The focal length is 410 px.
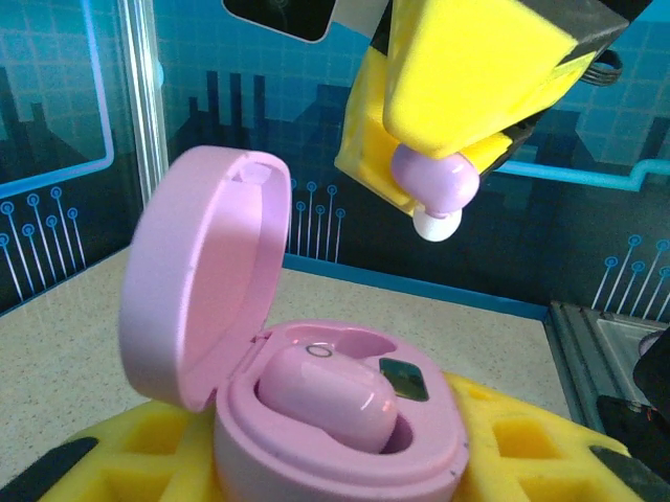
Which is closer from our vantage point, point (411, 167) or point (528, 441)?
point (528, 441)

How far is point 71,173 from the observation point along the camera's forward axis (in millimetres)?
615

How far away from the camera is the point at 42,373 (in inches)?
17.41

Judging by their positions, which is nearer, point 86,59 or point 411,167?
point 411,167

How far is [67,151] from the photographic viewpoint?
0.602 m

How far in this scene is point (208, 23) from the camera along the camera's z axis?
2.095 ft

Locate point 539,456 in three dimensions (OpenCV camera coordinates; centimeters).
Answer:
(3.2, 3.2, 6.3)

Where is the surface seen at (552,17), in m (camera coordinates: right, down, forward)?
(0.045, -0.048, 0.083)

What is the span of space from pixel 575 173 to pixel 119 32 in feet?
2.396

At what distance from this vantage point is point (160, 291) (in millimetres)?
46

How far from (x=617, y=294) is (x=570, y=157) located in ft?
0.752

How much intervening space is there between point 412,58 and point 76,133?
2.234 ft

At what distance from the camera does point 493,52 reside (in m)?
0.082

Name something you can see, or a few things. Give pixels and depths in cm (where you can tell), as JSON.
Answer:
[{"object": "pinkish-purple earbud", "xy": [433, 180], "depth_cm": 8.8}, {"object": "lid", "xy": [200, 282]}, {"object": "pink charging case", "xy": [344, 443], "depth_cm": 5.3}]

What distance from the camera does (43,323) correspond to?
1.701ft

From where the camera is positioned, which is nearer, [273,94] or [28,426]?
[28,426]

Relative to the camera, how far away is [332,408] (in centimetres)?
5.4

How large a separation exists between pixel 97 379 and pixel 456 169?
0.482 m
